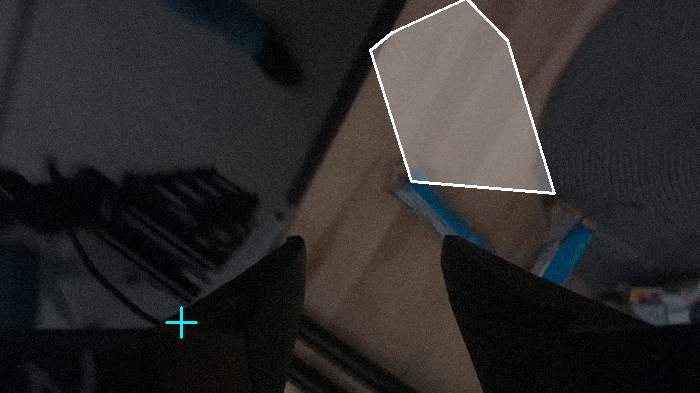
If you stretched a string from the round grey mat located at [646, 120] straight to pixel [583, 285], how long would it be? around 15.8cm
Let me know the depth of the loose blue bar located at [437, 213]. around 34.4cm
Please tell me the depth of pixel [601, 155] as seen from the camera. around 31.7cm
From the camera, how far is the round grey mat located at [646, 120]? around 30.4cm
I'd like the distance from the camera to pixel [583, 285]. around 33.7cm
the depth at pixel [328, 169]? around 39.0cm
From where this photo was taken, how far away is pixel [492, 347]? around 7.8cm
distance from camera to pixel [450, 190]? around 35.8cm
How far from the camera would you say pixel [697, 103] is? around 29.3cm
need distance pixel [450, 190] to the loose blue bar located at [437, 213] around 3.1cm
